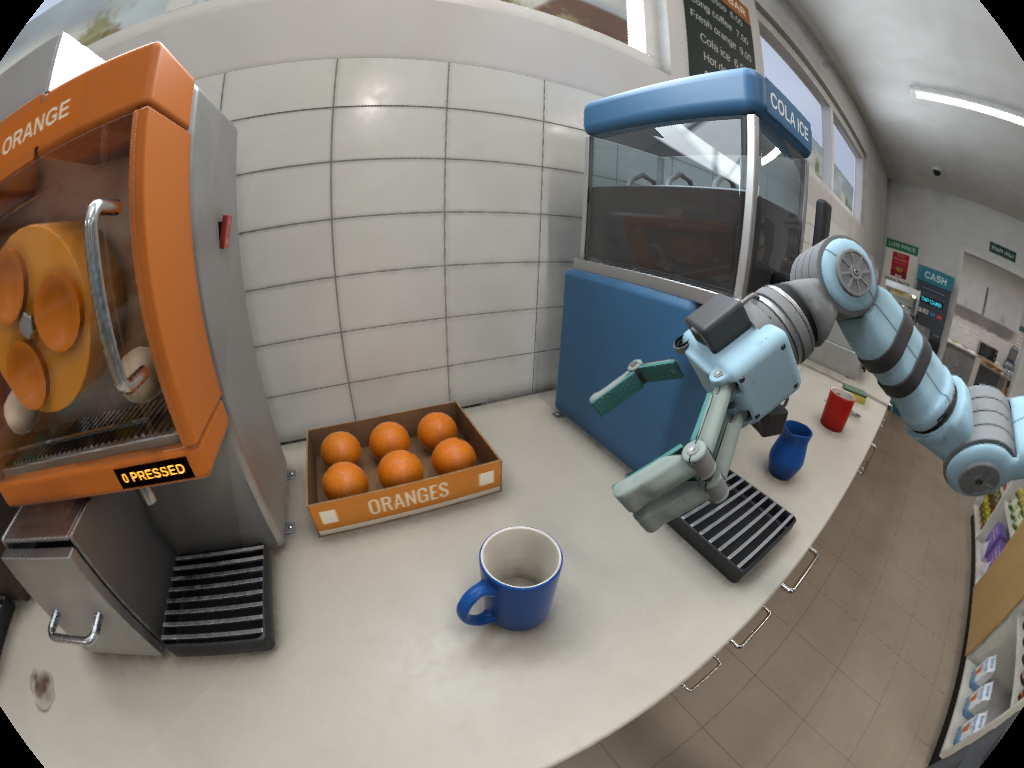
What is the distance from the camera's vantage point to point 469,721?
0.755 ft

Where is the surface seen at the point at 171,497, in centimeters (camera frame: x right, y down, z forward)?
(-41.5, 13.8, 29.1)

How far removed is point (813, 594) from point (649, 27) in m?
2.22

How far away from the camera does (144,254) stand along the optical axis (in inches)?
5.80

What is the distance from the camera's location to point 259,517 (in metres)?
0.36

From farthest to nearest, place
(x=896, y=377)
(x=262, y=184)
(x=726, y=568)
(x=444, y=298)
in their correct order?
(x=444, y=298), (x=262, y=184), (x=726, y=568), (x=896, y=377)

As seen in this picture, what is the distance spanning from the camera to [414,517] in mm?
479

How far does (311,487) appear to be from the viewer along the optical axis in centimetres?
45.9

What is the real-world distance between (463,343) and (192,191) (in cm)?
55.4

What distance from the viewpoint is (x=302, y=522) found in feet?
1.45

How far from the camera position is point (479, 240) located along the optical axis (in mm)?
647

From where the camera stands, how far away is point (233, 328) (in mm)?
354

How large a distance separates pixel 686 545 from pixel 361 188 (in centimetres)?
74.2

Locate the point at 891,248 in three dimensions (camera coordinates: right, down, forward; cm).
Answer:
(453.5, -161.9, 242.2)

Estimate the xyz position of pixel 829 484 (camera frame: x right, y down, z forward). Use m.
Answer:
(0.624, 0.198, 0.506)

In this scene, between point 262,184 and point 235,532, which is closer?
point 235,532

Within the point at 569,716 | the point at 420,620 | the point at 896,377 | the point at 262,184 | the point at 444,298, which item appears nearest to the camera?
the point at 896,377

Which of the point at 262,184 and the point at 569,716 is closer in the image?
the point at 569,716

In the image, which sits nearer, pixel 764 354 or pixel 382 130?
pixel 764 354

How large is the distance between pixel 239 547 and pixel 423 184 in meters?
0.63

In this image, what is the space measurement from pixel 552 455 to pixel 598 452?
0.280 ft

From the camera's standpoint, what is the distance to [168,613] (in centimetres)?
22.4

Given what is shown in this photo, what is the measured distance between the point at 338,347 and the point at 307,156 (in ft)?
1.12
